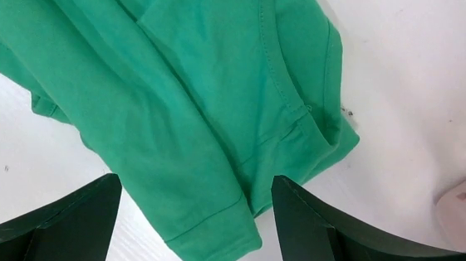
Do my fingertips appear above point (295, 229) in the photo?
yes
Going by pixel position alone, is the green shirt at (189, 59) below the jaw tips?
no
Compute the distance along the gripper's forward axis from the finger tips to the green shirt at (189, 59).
8.3 cm
